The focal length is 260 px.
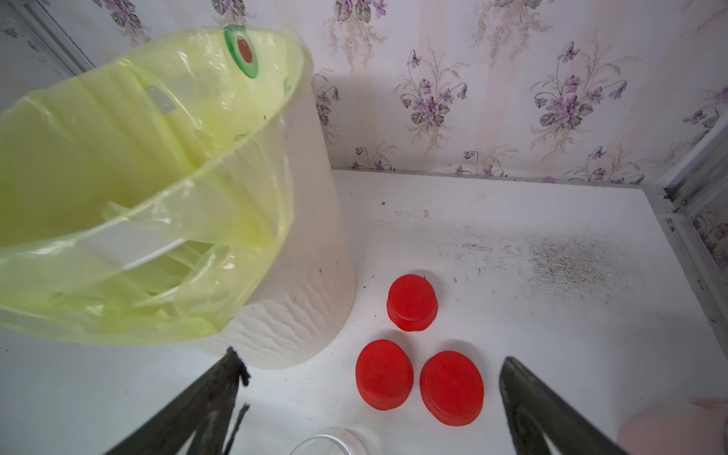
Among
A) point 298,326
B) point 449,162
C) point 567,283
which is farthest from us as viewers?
point 449,162

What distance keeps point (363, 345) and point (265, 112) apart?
0.30 m

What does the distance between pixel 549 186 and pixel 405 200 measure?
0.866 ft

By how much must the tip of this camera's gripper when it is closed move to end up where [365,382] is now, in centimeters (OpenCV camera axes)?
(-0.2, 12.0, 20.4)

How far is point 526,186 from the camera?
479mm

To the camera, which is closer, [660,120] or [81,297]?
[81,297]

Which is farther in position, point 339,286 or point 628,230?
point 628,230

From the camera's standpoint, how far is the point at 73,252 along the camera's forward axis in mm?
108

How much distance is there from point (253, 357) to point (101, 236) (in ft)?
0.69

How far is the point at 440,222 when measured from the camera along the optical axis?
455 millimetres

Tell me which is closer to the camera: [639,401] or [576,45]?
[639,401]

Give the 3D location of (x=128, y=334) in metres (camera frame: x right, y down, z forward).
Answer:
(-0.120, 0.051, 0.128)

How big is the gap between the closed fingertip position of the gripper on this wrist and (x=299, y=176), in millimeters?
121

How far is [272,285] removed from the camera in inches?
7.76

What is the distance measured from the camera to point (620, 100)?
16.00 inches

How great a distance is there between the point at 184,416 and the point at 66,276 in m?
0.10

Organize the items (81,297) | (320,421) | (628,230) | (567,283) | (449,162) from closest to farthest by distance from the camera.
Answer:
(81,297) < (320,421) < (567,283) < (628,230) < (449,162)

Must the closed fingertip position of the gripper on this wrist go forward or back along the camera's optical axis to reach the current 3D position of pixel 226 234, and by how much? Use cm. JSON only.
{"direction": "forward", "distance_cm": 4.1}

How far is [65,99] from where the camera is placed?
0.767 ft

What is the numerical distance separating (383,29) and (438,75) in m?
0.11

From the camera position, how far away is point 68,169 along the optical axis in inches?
8.97

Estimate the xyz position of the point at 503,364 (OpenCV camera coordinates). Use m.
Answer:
(0.050, 0.047, 0.093)

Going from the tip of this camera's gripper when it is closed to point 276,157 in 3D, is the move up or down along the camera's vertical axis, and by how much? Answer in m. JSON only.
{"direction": "up", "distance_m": 0.086}

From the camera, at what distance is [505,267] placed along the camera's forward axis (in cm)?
39.0

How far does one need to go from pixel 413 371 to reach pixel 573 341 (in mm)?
205

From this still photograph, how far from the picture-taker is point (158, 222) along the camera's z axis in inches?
4.51

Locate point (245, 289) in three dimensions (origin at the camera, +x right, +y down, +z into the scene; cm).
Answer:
(-7.1, 3.5, 15.0)
